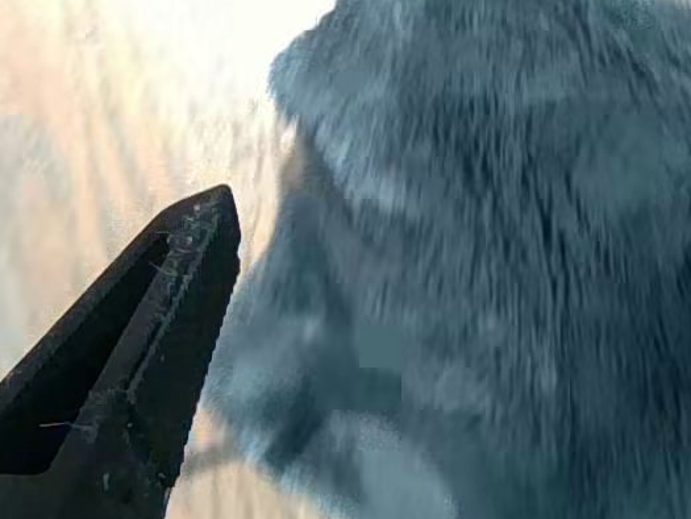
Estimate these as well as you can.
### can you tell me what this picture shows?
a close-up of a fuzzy blue-grey item lying on a pale, brightly lit surface, with a black gripper finger coming in from the lower left.

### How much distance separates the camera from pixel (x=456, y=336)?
0.146 meters

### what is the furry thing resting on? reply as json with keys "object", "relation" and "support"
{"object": "furry thing", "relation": "on", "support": "pale surface"}

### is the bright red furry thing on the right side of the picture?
there's a furry thing on the right, but it's blue-grey, not bright red.

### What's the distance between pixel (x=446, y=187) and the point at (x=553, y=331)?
0.030 meters

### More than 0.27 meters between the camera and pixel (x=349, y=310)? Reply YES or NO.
NO

